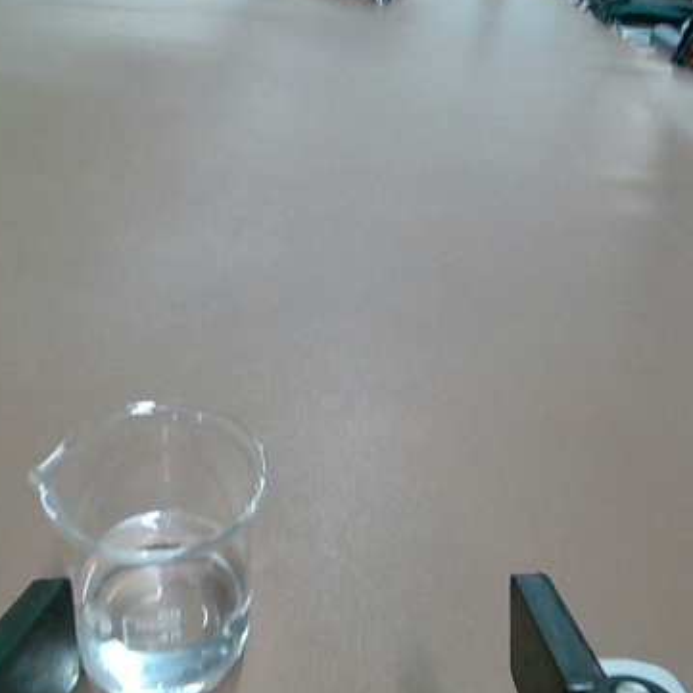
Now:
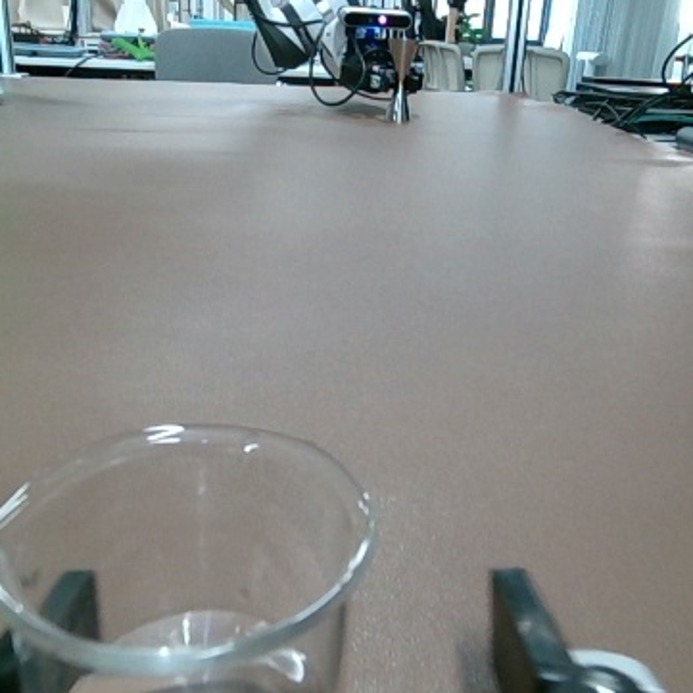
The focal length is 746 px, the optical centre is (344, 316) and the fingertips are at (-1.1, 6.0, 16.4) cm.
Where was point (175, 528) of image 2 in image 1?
[150, 457]
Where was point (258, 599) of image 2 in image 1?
[203, 506]
